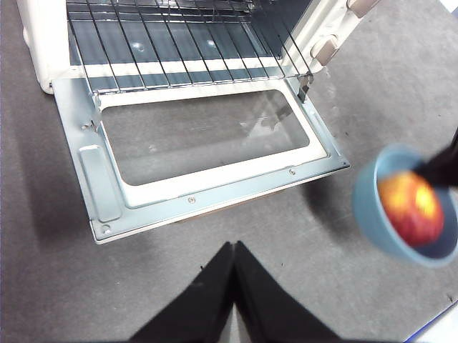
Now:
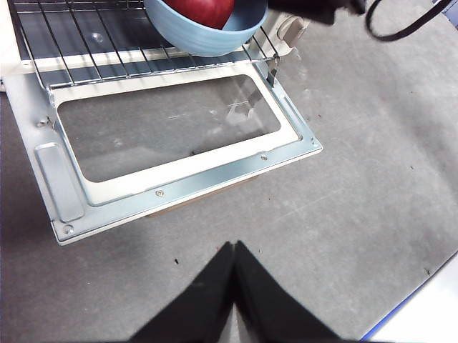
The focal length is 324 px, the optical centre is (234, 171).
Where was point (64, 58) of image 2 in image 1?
[111, 65]
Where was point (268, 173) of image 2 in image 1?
[295, 187]
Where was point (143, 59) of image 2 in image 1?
[183, 70]
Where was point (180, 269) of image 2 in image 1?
hidden
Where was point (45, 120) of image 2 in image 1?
[89, 123]
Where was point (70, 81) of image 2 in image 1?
[116, 87]
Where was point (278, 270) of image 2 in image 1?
[300, 285]
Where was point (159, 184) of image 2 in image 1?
[191, 191]
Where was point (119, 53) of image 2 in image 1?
[161, 63]
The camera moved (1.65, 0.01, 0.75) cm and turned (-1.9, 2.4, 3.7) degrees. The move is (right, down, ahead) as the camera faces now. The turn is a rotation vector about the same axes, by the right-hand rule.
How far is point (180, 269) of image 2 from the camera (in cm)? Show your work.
In image 1: hidden, so can't triangulate
Depth ~ 30.7 cm
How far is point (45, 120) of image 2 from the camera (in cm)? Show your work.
In image 1: (89, 123)
Lens distortion: small
Without the rotation = (89, 123) rotated by (1.9, -2.4, -3.7) degrees = (68, 121)
Disparity in x = 68 - 45 = 23 px
Pixels from centre = 68 - 234 = -166 px
Depth = (focal length * move right - pixels from centre * move ahead) / disparity = (324 * 1.65 - (-166) * 0.75) / 23 = (534.6 - (-124.5)) / 23 = 659.1 / 23 = 28.7 cm
